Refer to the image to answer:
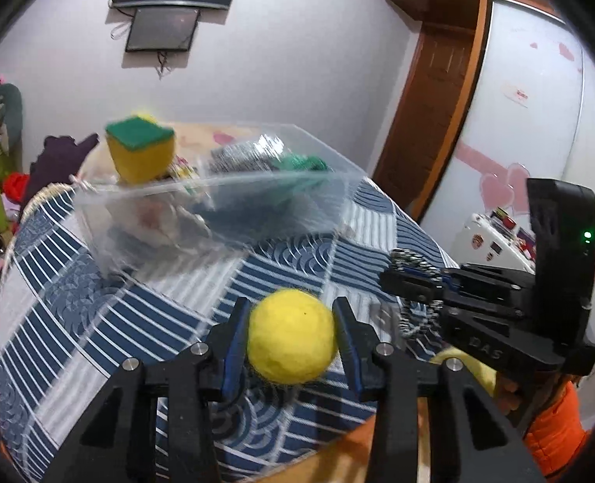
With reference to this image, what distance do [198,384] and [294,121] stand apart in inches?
73.73

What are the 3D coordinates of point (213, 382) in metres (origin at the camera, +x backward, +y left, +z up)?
(-0.061, 0.026, -0.044)

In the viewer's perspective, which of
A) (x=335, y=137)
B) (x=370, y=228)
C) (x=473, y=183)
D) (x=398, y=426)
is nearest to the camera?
(x=398, y=426)

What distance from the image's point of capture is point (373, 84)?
174.9cm

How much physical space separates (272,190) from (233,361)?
13.8 cm

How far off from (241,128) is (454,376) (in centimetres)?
33.2

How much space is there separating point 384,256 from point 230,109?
1.530 meters

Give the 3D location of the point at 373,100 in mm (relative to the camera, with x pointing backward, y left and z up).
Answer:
(-1865, -713, 1307)

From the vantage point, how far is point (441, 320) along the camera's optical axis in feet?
0.363

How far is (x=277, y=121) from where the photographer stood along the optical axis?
5.248 ft

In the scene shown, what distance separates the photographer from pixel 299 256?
8.63 inches

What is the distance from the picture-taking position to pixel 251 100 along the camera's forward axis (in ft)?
4.587

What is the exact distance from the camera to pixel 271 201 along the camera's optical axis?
19.3 cm

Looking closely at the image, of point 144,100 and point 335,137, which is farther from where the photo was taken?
point 335,137

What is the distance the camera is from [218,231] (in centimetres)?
18.7

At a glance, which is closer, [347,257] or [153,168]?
[153,168]

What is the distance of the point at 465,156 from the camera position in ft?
3.379

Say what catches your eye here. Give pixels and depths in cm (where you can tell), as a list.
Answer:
- wooden door (433, 109): 162.0 cm
- yellow felt ball (291, 340): 9.8 cm
- white cabinet (526, 109)
- yellow-and-green sponge (141, 152): 11.8 cm
